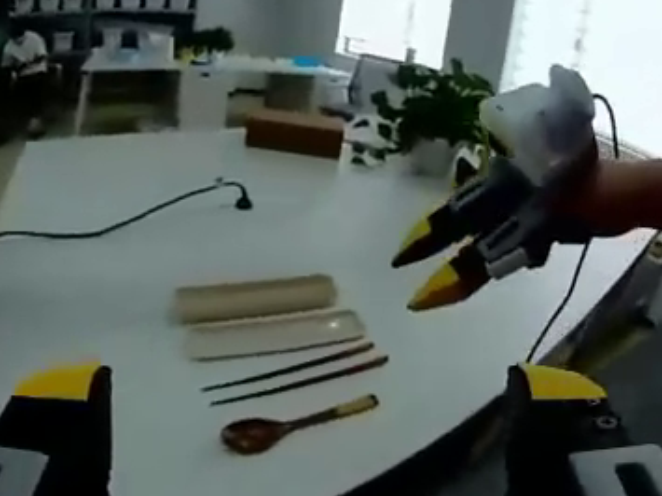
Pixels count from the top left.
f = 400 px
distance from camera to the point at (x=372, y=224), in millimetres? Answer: 837
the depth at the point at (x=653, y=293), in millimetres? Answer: 1718
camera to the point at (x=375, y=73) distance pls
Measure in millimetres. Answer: 2368
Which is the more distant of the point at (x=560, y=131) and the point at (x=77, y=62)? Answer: point at (x=77, y=62)
